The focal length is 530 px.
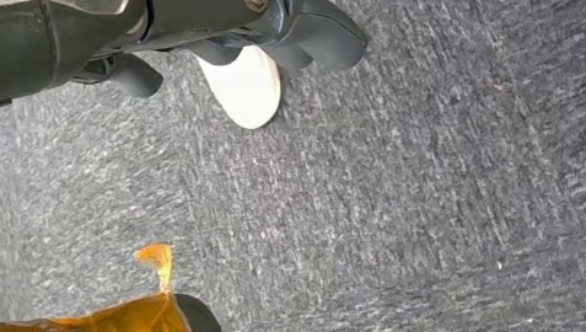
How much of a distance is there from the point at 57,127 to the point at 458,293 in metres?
0.812

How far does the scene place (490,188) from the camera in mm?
572

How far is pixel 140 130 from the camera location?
0.879m

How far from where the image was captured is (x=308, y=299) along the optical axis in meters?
0.675

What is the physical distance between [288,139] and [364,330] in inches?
10.21

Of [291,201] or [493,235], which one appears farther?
[291,201]

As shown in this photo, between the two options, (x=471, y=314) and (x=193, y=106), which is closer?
(x=471, y=314)

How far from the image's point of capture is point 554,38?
0.556m

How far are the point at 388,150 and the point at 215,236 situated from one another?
287 mm

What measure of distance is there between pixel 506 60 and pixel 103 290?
2.384ft

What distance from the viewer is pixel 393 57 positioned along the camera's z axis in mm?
644

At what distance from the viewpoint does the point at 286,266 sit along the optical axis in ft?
2.290

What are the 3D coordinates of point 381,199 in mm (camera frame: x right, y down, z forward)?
(101, 40, 635)

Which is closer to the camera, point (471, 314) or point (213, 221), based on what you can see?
point (471, 314)

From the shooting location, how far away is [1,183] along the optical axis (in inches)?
44.40

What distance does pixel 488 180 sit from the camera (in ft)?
1.881

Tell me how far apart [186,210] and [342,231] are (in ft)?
0.883

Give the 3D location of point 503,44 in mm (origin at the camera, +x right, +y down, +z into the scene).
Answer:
(212, -123, 580)

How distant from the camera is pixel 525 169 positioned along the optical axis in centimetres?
55.6

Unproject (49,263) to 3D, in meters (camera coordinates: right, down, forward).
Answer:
(-0.489, 0.197, 1.004)

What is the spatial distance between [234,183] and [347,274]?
214 millimetres
